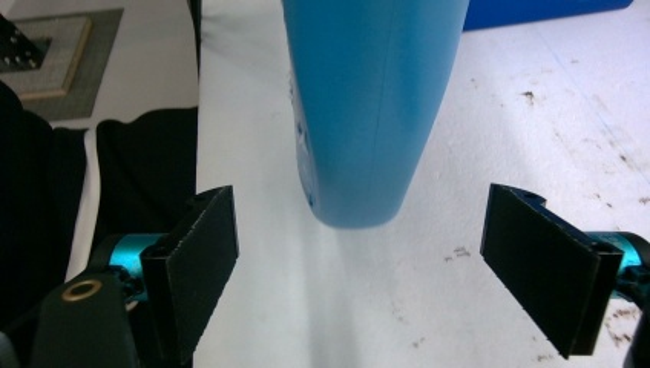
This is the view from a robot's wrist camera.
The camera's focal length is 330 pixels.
Calculate the distance from the point at (89, 78) to the point at (131, 128).
Options: 13.2 centimeters | 56.1 centimeters | 115.9 centimeters | 27.2 centimeters
115.9 centimeters
What's the range from the camera to the point at (541, 312)?
Options: 7.6 centimeters | 14.5 centimeters
7.6 centimeters
How far do you reckon the point at (106, 158) is from the point at (564, 183)?
Options: 40.1 centimeters | 61.5 centimeters
40.1 centimeters
